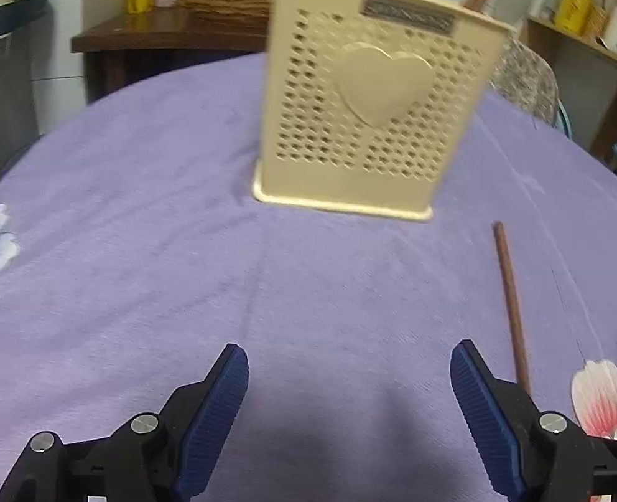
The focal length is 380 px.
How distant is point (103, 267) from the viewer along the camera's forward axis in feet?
0.649

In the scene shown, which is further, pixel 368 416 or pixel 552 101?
pixel 552 101

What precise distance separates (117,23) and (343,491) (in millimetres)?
984

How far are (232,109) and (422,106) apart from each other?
215mm

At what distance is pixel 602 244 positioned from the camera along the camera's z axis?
296mm

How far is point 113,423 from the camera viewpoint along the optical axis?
0.138m

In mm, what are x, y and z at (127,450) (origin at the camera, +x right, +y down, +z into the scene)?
(-39, 41, 66)

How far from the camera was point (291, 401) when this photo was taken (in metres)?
0.162

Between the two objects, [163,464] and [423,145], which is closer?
[163,464]

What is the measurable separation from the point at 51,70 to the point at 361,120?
905 mm

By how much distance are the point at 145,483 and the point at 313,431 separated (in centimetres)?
10.6

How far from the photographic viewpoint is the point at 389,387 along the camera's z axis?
0.172 m

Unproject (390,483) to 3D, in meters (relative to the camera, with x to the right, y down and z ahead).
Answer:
(0.032, 0.098, 0.137)

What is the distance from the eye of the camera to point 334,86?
20.2 centimetres

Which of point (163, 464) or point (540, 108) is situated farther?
point (540, 108)

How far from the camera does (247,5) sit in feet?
2.158

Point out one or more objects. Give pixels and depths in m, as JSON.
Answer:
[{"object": "cream plastic utensil holder", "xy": [374, 106], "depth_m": 0.209}, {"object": "table", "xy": [100, 268], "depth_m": 0.198}]

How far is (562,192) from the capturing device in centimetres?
35.5
